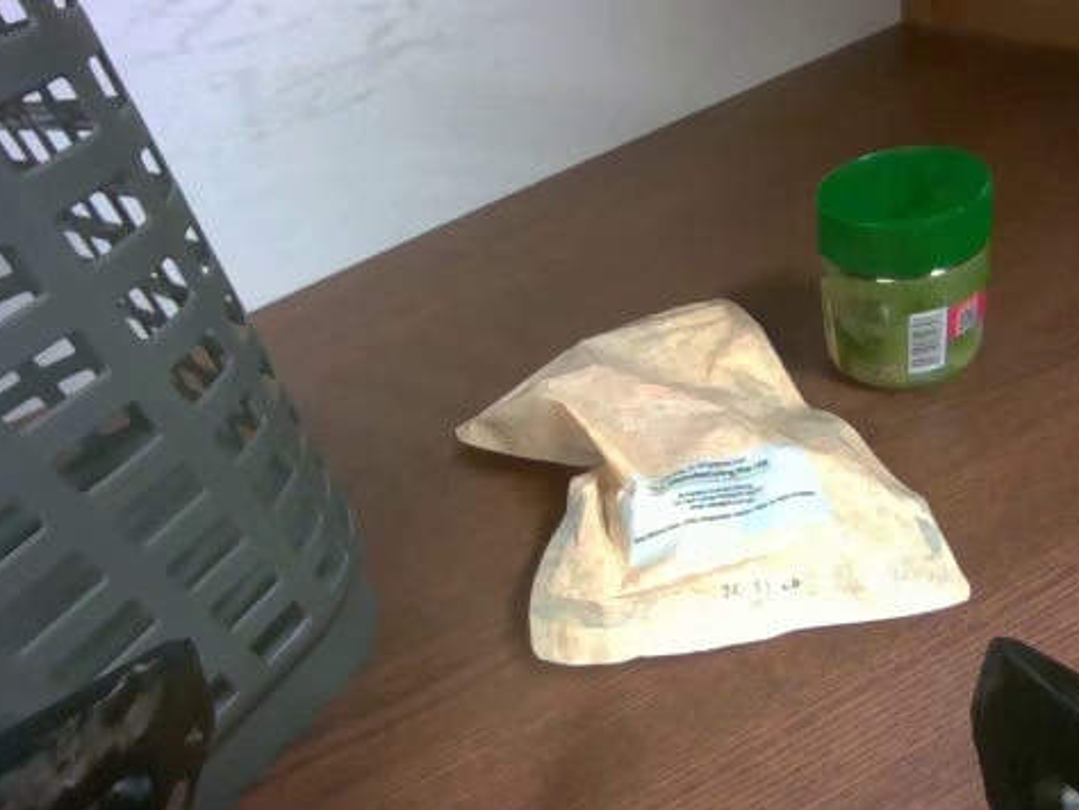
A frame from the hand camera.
The true width of the small green-lidded jar is 0.063 metres.
The scene depth at the small green-lidded jar is 0.299 metres.
